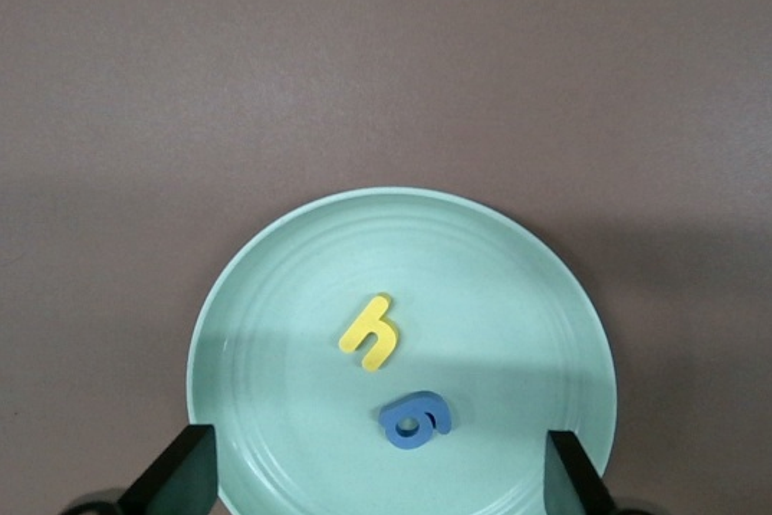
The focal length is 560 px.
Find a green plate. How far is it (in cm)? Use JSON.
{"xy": [496, 322], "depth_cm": 27.0}
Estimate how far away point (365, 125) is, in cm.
26.9
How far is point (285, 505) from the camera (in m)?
0.285
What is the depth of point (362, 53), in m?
0.266
